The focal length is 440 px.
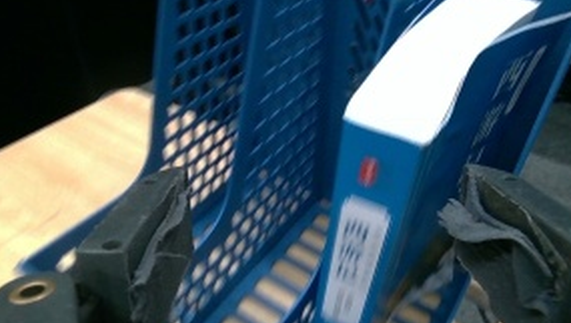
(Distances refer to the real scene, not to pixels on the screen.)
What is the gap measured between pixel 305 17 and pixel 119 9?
140.4cm

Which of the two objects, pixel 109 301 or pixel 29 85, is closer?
pixel 109 301

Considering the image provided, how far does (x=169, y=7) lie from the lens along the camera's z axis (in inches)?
12.09

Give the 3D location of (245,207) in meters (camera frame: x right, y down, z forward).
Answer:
(-0.031, 0.036, 0.343)

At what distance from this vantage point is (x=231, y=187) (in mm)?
314

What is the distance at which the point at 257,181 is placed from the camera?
0.343 m

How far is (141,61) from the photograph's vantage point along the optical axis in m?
1.700

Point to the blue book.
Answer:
(409,183)

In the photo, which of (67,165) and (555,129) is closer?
(67,165)

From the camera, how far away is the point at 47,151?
54.3 centimetres

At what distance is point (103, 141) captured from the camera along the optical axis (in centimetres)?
56.3

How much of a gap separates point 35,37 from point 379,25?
130.8cm

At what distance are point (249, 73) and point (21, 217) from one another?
0.329 meters

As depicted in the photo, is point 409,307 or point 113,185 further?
point 113,185

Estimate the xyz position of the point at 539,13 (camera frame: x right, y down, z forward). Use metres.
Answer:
(0.153, -0.089, 0.260)

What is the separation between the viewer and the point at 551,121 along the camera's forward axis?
1814 millimetres

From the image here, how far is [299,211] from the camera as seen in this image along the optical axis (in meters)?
0.437

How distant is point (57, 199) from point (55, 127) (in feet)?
0.494
